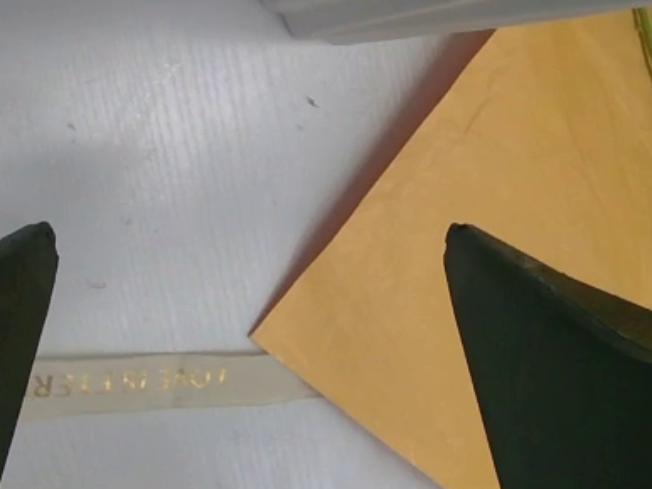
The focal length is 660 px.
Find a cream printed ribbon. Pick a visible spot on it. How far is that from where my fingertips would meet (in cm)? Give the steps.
Where the fingertips would meet: pixel (246, 240), depth: about 14.9 cm
Cream printed ribbon: pixel (88, 385), depth: about 27.6 cm
Forward = object depth - fingertip depth = 27.6 - 14.9 = 12.7 cm
Right of the fingertips: about -6.8 cm
Down from the fingertips: about 7.5 cm
Total distance = sqrt(forward^2 + right^2 + down^2) = sqrt(12.7^2 + (-6.8)^2 + 7.5^2) = 16.2 cm
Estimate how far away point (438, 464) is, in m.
0.356
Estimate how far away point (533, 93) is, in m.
0.363
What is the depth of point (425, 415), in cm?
34.8
